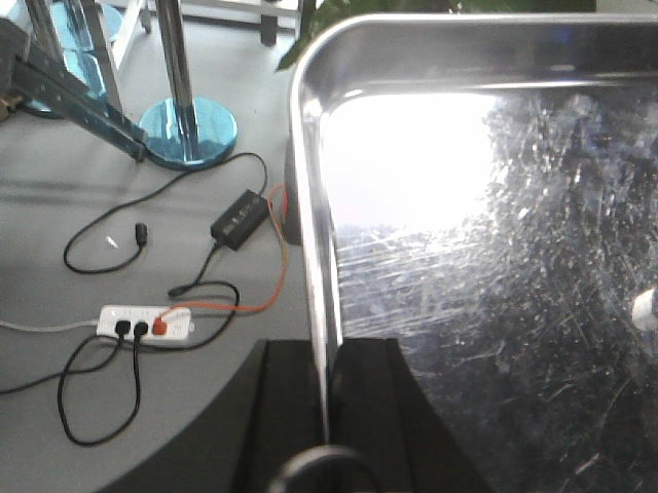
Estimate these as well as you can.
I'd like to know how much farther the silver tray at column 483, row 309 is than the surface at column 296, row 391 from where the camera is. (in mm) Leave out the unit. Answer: 94
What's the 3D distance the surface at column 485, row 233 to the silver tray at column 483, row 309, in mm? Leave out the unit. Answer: 31
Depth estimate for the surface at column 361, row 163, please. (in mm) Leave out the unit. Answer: 202
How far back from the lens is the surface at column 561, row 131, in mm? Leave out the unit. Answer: 226
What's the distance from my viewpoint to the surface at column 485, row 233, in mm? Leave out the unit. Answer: 203
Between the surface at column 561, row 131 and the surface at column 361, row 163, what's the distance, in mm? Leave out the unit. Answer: 95
